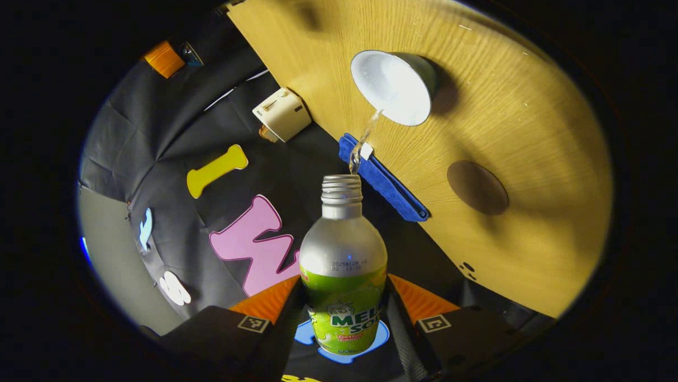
* **farther from camera (the surface at (199,163) vs the surface at (292,237)):** surface at (199,163)
* **the surface at (384,283) compared to the surface at (275,144), nearer:** surface at (384,283)
* **the surface at (211,184) distance from viewpoint (millimeters):** 547
* **point-to-point distance the surface at (384,283)–the surface at (199,163) (millimeters):** 813
* **depth at the surface at (311,281) (millimeters):** 92
* **the surface at (295,161) distance from viewpoint (millimeters):** 572
* **the surface at (292,237)–the surface at (295,161) distance (millimeters):** 277
